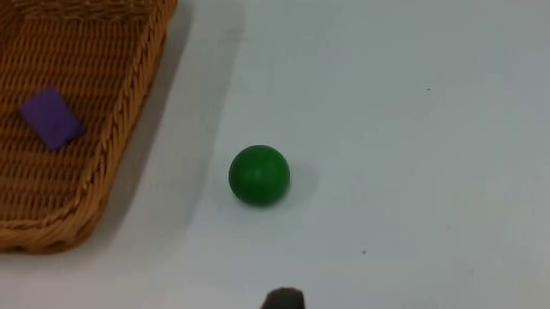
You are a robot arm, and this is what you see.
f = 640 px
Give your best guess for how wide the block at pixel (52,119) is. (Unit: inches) 1.2in.
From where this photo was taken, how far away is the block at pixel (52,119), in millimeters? 487mm.
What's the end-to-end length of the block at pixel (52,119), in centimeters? 4.2cm.
